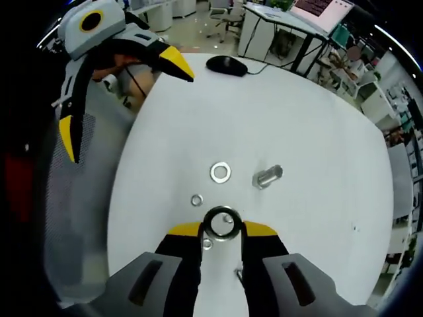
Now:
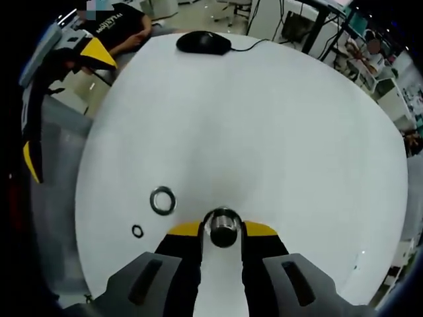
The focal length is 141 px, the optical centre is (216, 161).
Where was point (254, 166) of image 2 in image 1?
[274, 150]
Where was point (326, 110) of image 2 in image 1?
[313, 115]
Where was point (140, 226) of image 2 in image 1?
[198, 198]
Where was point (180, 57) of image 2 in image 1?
[210, 75]
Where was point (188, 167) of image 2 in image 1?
[235, 151]
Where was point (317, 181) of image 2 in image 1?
[312, 159]
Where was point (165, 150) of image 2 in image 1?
[216, 140]
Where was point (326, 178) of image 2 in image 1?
[317, 158]
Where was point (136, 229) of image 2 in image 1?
[194, 202]
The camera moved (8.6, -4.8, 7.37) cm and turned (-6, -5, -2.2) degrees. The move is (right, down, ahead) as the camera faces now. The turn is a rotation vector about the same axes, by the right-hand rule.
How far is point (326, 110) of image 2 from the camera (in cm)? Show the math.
Same point in image 1: (313, 115)
Lens distortion: too large to triangulate
Depth ≈ 17.9 cm
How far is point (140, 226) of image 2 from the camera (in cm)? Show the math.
Same point in image 1: (198, 198)
Lens distortion: too large to triangulate
Depth ≈ 14.5 cm
